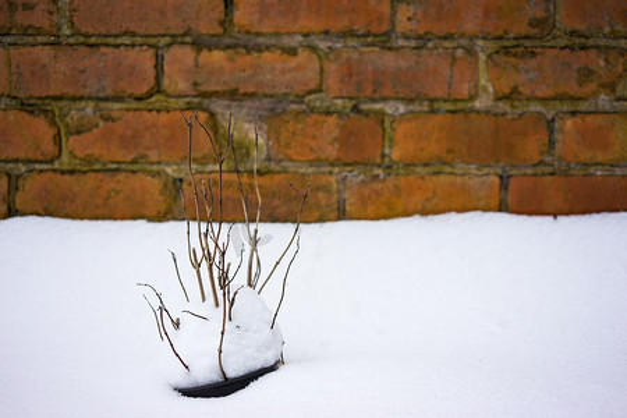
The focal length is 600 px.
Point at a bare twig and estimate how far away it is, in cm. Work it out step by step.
Location: (293, 236)
Opposite edges: (259, 293), (308, 183)
Size in the image = √((308 - 259)² + (293 - 183)²) = 120 px
Actual size ≈ 12.5 cm
Distance from the camera = focal length · actual size / size in the image = 600 · 12.5 / 120 = 62.5 cm
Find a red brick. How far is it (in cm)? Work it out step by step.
Location: (95, 195)
Opposite edges: (17, 194), (173, 197)
Size in the image = √((173 - 17)² + (197 - 194)²) = 156 px
Actual size ≈ 22.1 cm
Distance from the camera = focal length · actual size / size in the image = 600 · 22.1 / 156 = 85.0 cm
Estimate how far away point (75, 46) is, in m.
0.83
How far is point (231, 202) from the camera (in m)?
0.85
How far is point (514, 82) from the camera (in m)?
0.83
